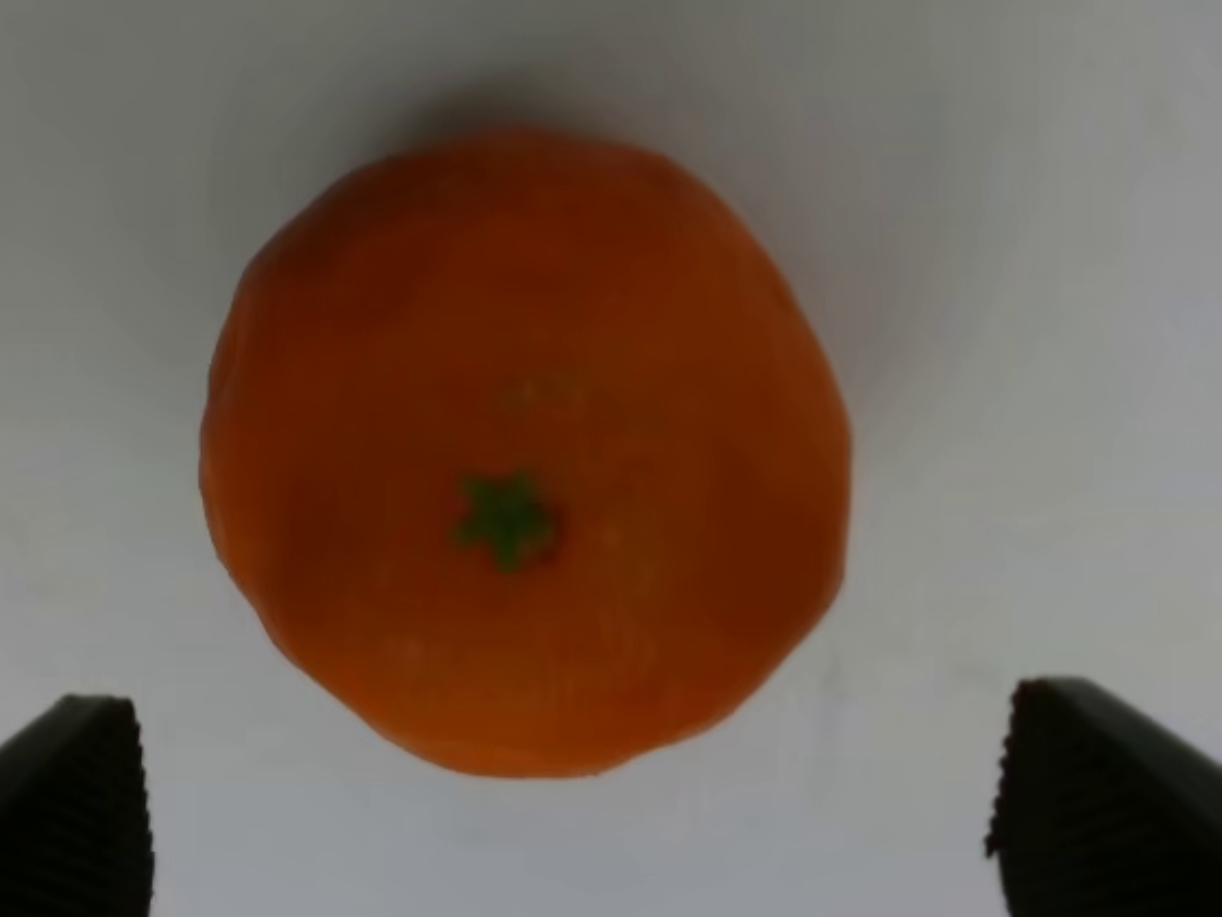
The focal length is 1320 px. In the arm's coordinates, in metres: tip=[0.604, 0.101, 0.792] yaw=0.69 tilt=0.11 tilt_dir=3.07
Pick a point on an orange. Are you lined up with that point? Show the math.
Orange: pixel (526, 447)
Spot straight below the gripper: (576, 676)
Gap right in the image ≈ -0.005 m
Gap up in the image ≈ 0.024 m
Image right, in the arm's axes = (cos(yaw), sin(yaw)) = (cos(0.69), sin(0.69)) = (0.771, 0.637)
Image up, in the arm's axes = (-sin(yaw), cos(yaw)) = (-0.637, 0.771)
Move = gap right * image right + gap up * image up = -0.005 * (0.771, 0.637) + 0.024 * (-0.637, 0.771) = (-0.019, 0.015) m
New position = tip + move = (0.604, 0.101) + (-0.019, 0.015) = (0.585, 0.116) m
Length of the move = sqrt((-0.019)^2 + 0.015^2) = 0.024 m
Lined up (within 0.02 m)? 0.024 >= 0.02, so no
